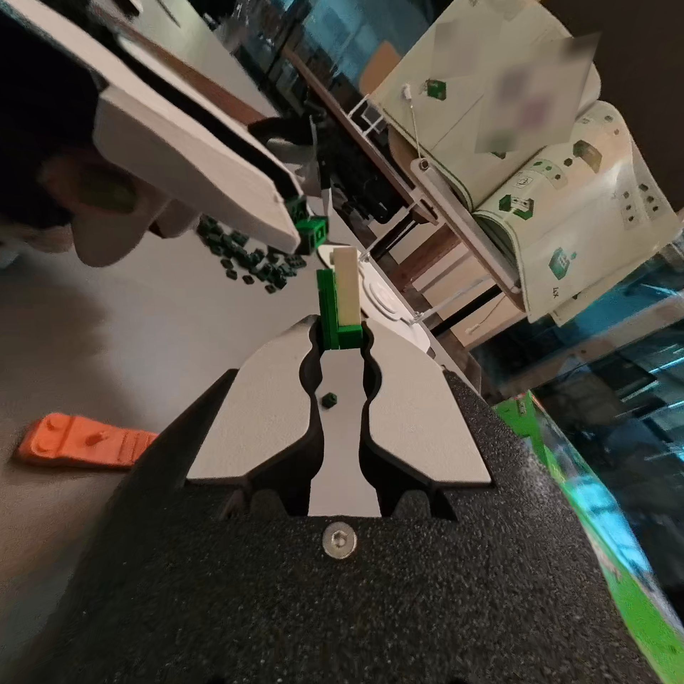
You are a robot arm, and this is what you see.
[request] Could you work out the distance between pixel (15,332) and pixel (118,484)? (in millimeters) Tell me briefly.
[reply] My estimate is 79 mm.
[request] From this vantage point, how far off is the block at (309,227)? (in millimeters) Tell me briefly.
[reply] Somewhere near 105 mm.
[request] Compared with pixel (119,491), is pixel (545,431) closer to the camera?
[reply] No.
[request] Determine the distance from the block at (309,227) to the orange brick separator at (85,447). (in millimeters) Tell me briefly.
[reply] My estimate is 120 mm.
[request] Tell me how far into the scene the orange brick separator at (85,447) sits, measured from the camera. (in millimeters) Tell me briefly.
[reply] I'd say 110 mm.
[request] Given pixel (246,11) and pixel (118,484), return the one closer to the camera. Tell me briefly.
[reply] pixel (118,484)
